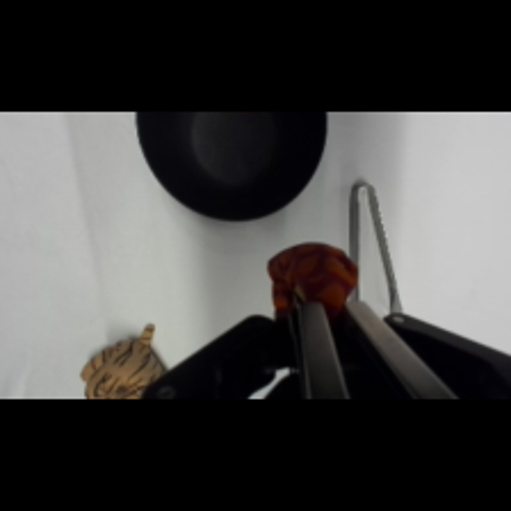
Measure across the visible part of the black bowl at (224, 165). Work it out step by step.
Real span ~ 16.1 cm
Opposite edges: (149, 166), (318, 166)
Span in the image = 318 - 149 = 169 px
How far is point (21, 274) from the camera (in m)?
0.333
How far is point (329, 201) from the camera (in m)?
0.337
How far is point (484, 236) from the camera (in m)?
0.361
